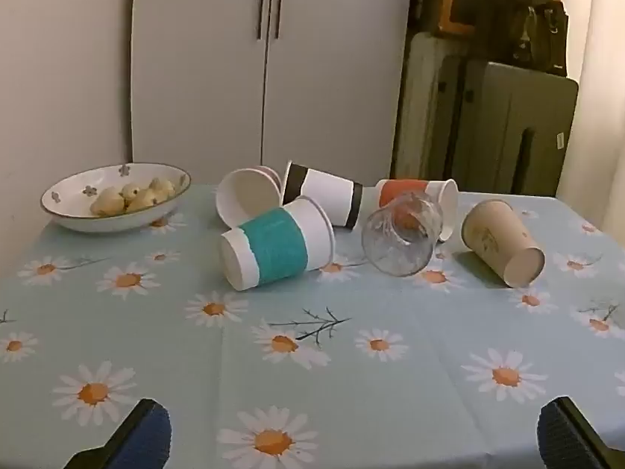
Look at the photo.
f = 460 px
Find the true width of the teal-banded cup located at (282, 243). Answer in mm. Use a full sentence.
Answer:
The width across the teal-banded cup located at (282, 243) works out to 61mm.
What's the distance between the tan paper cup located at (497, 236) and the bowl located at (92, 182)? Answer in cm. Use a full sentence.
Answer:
The straight-line distance between the tan paper cup located at (497, 236) and the bowl located at (92, 182) is 54.5cm.
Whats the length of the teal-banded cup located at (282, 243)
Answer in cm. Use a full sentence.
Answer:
In real life, the teal-banded cup located at (282, 243) is about 10.5cm long.
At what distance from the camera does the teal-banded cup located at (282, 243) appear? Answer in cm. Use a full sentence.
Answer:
Looking through the camera, the teal-banded cup located at (282, 243) is about 39.8cm away.
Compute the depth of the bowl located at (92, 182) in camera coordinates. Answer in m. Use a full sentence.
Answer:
The bowl located at (92, 182) appears at a camera distance of 0.572m.
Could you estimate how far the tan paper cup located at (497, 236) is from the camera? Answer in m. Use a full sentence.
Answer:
The camera is separated from the tan paper cup located at (497, 236) by 0.465m.
